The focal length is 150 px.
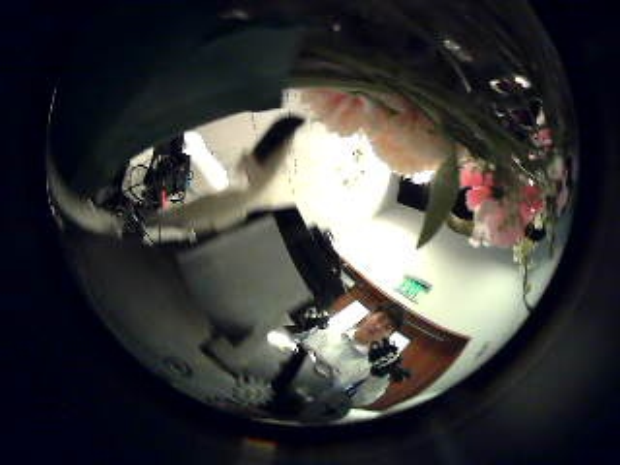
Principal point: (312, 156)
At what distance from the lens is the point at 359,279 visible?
1.076m

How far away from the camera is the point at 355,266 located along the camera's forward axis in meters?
1.193
